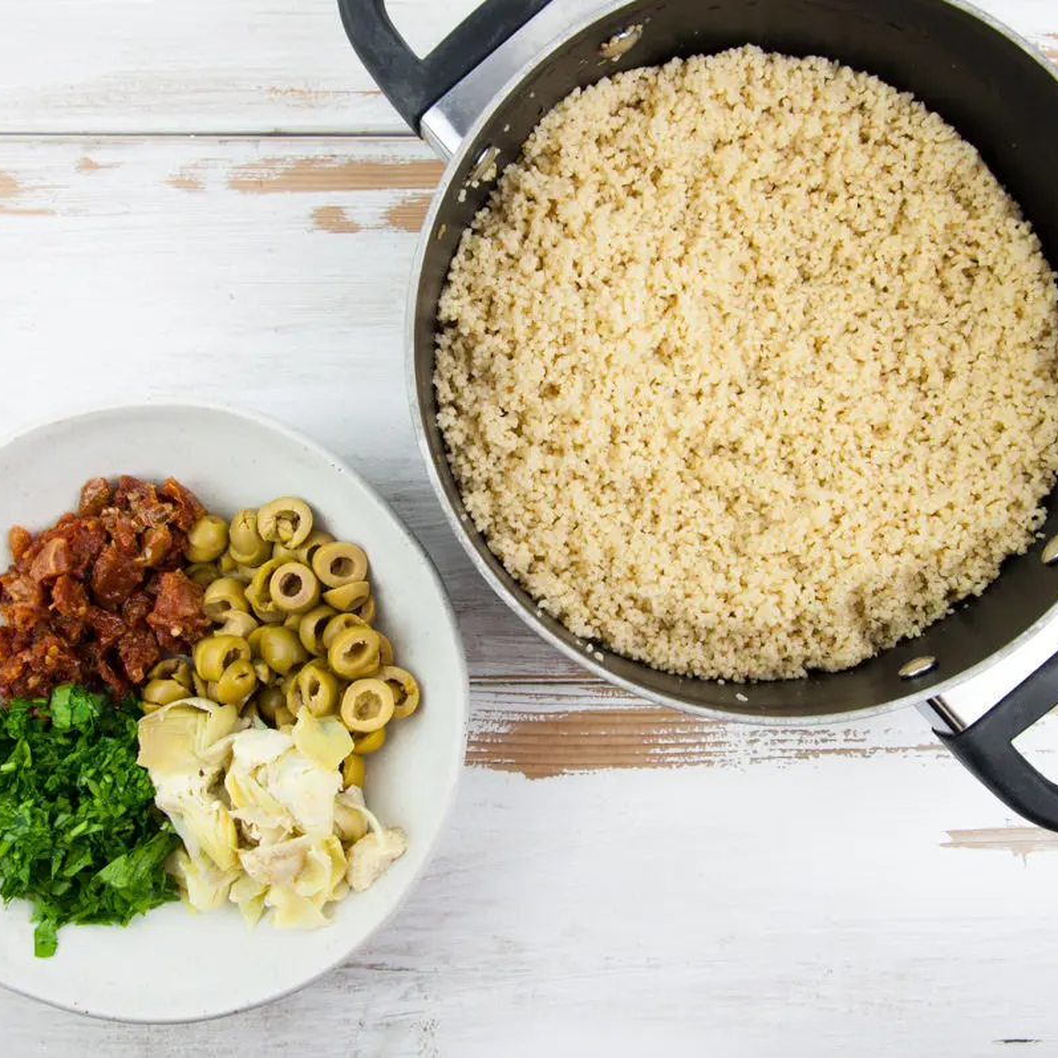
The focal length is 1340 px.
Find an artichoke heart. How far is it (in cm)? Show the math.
Position in the image: (262, 813)
Opposite edges: (144, 717), (364, 886)
Apparent span = √((364 - 144)² + (886 - 717)²) = 277 px
True span ≈ 9.1 cm
Distance from the camera = focal length × true span / apparent span = 1340 × 9.1 / 277 = 44.0 cm
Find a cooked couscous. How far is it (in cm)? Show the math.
Position in the image: (752, 368)
Opposite edges: (483, 211), (1033, 531)
Apparent span = √((1033 - 483)² + (531 - 211)²) = 636 px
True span ≈ 20.2 cm
Distance from the camera = focal length × true span / apparent span = 1340 × 20.2 / 636 = 42.6 cm
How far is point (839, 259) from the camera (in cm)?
43.0
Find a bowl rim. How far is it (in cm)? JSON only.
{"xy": [112, 412], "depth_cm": 44.9}
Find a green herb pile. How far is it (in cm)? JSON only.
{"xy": [61, 811], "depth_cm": 45.3}
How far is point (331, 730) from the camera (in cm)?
44.3
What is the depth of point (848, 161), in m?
0.430
